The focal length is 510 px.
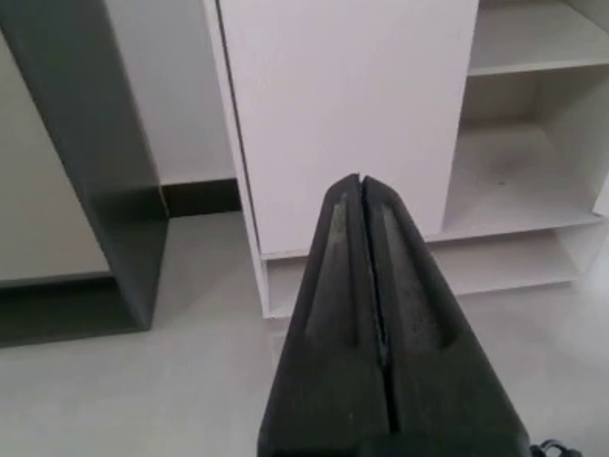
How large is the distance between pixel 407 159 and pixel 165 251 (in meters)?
0.547

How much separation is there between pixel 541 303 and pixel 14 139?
82.8 cm

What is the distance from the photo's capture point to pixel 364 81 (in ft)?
1.923

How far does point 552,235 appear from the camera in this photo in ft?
3.030

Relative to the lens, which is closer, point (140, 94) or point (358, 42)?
point (358, 42)

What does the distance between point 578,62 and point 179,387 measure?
740 millimetres

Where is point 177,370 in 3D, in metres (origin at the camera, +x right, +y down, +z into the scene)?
(-0.201, 0.227, 0.821)

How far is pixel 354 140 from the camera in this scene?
2.101 ft

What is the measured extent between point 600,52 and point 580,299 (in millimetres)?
423

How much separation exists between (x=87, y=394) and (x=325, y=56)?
0.620 m

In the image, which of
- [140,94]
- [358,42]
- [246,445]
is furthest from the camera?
[140,94]

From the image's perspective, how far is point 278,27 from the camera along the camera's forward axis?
532 mm

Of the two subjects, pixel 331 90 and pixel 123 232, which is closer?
pixel 331 90

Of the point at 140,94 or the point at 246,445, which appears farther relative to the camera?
the point at 140,94

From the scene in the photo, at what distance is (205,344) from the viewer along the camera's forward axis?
2.790 ft

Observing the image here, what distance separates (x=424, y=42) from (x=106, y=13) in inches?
20.67

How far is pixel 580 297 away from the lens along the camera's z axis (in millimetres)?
868

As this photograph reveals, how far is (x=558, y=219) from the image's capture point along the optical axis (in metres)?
0.779

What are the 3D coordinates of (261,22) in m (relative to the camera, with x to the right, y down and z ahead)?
(-0.044, -0.215, 0.526)

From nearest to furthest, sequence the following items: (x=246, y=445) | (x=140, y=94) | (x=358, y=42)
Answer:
(x=358, y=42) < (x=246, y=445) < (x=140, y=94)

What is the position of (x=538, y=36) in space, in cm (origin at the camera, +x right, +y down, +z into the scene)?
(33.2, -27.2, 70.1)

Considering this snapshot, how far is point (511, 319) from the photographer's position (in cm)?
84.9

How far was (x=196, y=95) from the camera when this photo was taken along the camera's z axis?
0.919 meters
